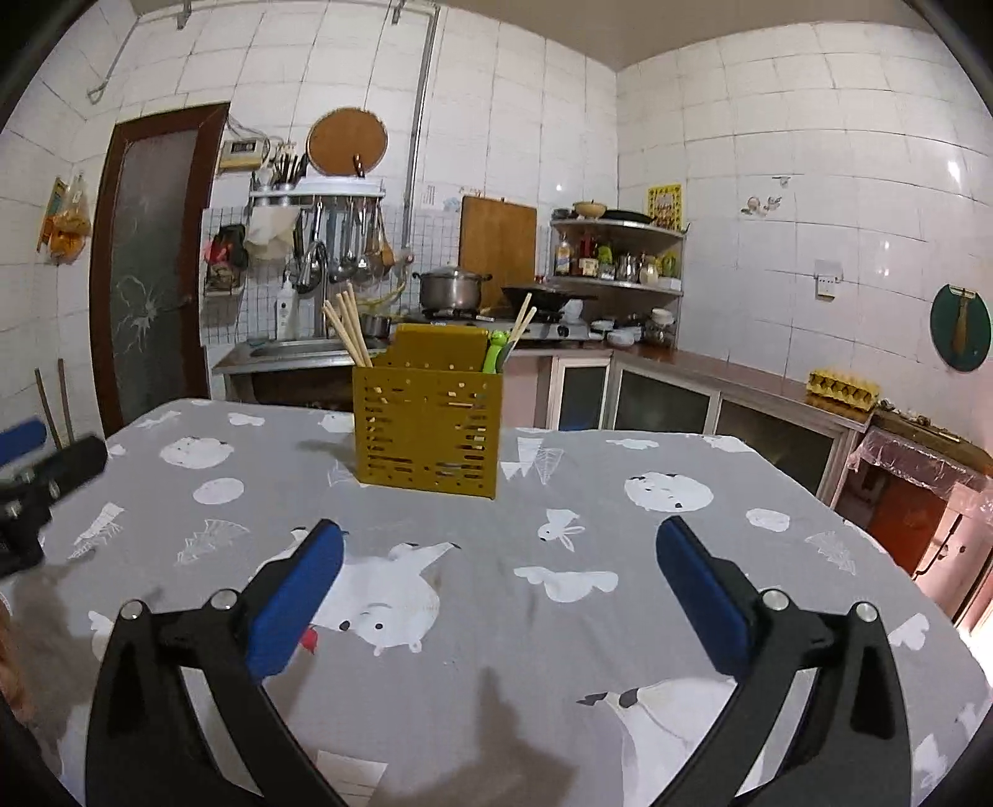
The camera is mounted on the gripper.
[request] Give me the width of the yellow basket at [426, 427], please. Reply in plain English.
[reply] Just about 15.0 centimeters.
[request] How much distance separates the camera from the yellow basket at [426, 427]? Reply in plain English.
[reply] The yellow basket at [426, 427] sits about 37.6 centimeters away.
